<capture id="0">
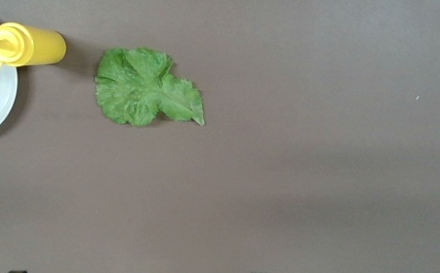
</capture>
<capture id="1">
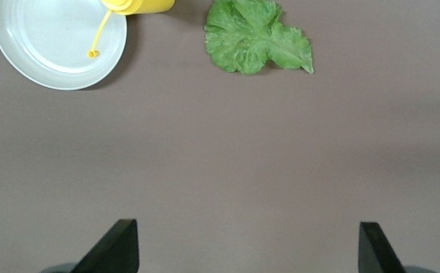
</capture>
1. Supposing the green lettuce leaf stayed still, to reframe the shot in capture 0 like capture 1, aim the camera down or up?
down
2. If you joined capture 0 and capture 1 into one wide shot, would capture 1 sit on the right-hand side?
no
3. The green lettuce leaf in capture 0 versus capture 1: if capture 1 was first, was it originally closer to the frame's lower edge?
no
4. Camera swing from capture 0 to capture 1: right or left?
left
